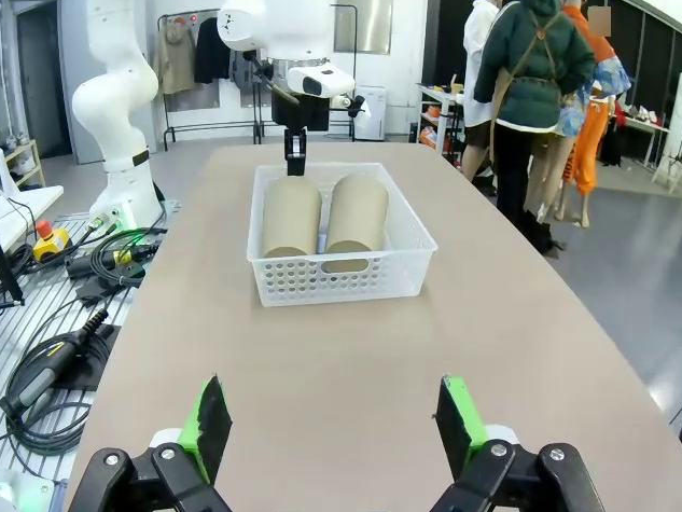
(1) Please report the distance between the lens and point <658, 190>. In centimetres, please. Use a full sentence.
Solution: Point <658, 190> appears at a camera distance of 348 cm.
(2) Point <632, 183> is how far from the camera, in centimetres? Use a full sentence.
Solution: In camera coordinates, point <632, 183> has a depth of 347 cm.
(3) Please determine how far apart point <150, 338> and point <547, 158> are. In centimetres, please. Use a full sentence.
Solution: Between point <150, 338> and point <547, 158>, the distance is 220 cm.
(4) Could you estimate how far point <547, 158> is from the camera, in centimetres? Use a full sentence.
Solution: Point <547, 158> is at a depth of 197 cm.
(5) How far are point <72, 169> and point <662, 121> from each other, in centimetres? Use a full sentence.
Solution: distance from point <72, 169> to point <662, 121> is roughly 740 cm
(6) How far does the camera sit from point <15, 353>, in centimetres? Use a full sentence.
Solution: The photo places point <15, 353> at a depth of 52 cm.
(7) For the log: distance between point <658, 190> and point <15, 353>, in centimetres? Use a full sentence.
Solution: Point <15, 353> lies at a distance from point <658, 190> of about 535 cm.
